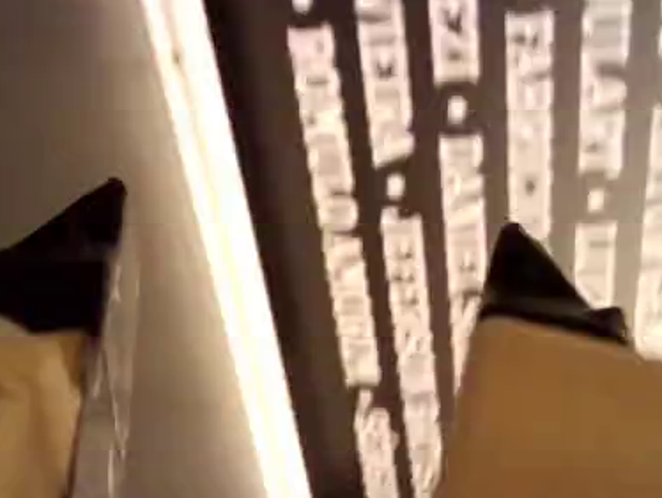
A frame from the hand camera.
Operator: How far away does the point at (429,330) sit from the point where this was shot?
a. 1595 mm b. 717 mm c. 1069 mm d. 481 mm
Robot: b. 717 mm
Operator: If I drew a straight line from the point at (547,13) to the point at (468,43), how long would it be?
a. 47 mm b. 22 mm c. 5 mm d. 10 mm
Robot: a. 47 mm
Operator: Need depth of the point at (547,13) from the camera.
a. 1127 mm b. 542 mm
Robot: b. 542 mm
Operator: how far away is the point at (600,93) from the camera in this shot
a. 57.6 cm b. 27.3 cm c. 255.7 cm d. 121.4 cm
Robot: a. 57.6 cm
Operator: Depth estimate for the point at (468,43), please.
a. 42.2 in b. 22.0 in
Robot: b. 22.0 in
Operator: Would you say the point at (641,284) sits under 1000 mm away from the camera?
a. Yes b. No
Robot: a. Yes
